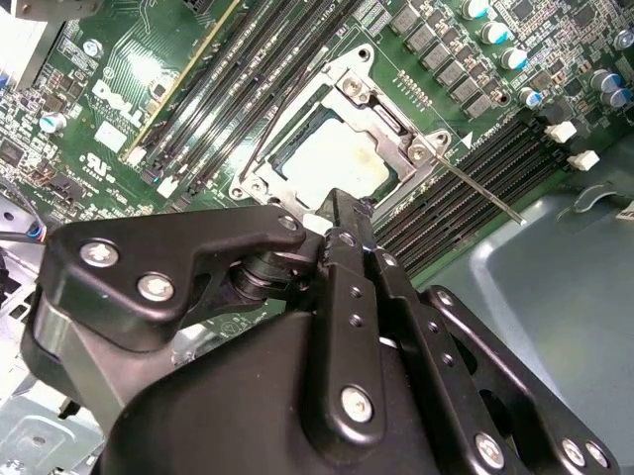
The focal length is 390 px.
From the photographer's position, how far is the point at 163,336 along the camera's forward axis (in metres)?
0.069

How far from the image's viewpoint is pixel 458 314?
112mm

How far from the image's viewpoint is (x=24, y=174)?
213 mm

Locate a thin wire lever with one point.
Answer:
(485, 193)

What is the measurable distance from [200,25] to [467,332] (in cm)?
16.5

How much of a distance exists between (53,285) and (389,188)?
0.536 feet

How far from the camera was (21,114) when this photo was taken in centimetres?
19.6

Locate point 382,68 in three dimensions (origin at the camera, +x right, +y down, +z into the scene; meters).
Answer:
(0.031, -0.076, 0.179)

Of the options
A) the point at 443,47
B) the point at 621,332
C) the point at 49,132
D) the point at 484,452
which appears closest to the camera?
the point at 484,452

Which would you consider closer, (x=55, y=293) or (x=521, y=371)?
(x=55, y=293)

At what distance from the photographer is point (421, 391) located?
0.261 feet

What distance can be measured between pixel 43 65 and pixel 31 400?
15.8cm

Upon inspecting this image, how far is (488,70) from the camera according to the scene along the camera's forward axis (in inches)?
6.98

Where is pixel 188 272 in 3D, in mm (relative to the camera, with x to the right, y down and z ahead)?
(-25, 7, 77)

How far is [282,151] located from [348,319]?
130 millimetres

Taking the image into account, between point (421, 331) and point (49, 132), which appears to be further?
point (49, 132)

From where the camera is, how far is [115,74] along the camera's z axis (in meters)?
0.184

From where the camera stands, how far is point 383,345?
3.63 inches
